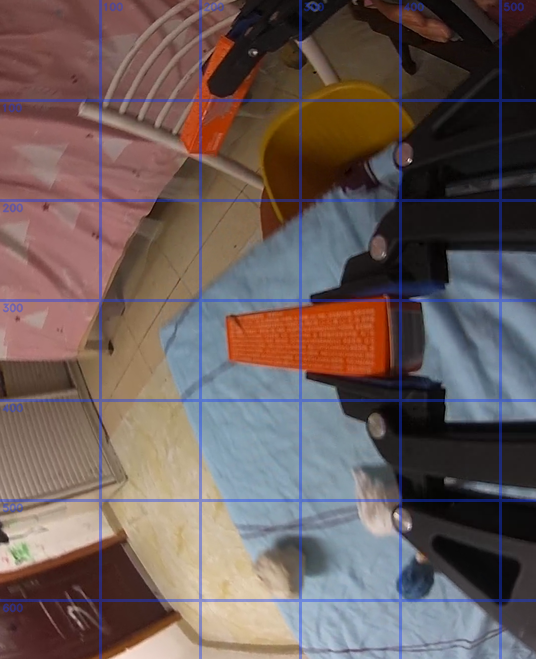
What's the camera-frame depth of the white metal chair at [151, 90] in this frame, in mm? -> 370mm.
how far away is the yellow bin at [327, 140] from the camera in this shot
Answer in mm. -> 428mm.
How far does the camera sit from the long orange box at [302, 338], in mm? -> 111mm.
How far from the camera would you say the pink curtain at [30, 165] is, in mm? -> 794mm.
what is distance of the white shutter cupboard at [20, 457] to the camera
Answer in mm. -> 1334mm.
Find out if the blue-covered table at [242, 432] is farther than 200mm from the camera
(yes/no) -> Yes.
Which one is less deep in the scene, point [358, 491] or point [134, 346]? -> Point [358, 491].
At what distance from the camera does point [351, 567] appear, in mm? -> 212mm.
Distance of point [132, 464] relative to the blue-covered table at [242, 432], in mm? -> 1859mm.
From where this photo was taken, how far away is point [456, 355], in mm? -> 177mm.
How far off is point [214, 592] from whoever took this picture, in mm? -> 1377mm.
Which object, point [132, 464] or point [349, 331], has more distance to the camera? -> Point [132, 464].
